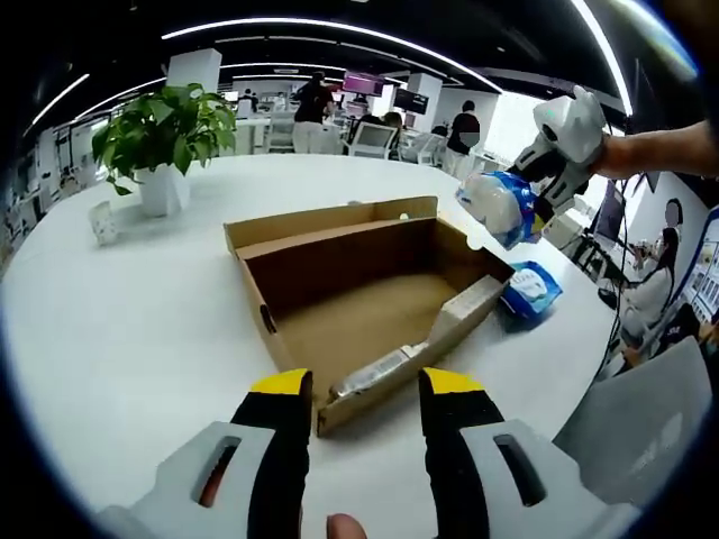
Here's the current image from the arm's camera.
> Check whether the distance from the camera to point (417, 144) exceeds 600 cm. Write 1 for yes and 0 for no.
0
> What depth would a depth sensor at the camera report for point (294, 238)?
about 37.7 cm
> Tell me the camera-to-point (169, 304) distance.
about 23.1 cm
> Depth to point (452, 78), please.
about 448.6 cm
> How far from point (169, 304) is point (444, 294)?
about 40.0 cm
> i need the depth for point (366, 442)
about 17.0 cm
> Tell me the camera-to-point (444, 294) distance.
about 34.9 cm
